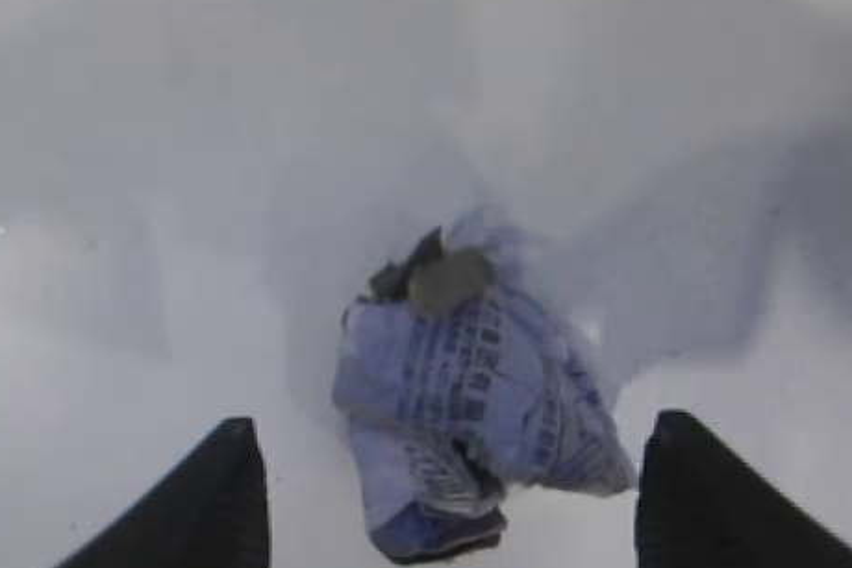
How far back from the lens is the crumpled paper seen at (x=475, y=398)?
I'd estimate 122mm.

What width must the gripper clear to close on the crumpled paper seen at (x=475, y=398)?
Best guess: 41mm.

